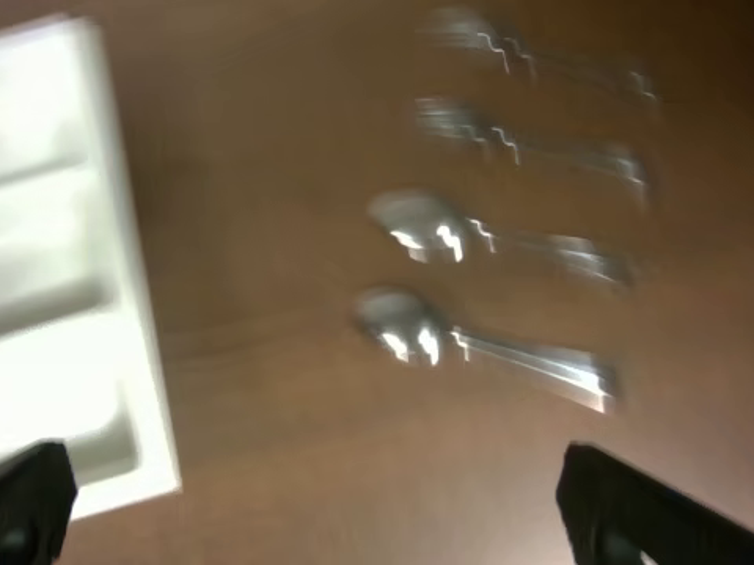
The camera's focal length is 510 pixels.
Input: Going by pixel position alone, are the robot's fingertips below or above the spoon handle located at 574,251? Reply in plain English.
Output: In the picture, the robot's fingertips are below the spoon handle located at 574,251.
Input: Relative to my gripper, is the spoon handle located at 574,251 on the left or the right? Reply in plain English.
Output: In the photo, the spoon handle located at 574,251 is found to the right of the gripper.
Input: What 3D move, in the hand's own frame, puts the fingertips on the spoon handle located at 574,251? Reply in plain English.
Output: The TCP reaches the spoon handle located at 574,251 after a tool-frame translation of 194 mm right, 65 mm down and 280 mm forward.
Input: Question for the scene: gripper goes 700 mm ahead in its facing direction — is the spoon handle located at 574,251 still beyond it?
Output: no
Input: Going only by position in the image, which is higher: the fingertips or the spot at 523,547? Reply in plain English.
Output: The fingertips are higher in the image.
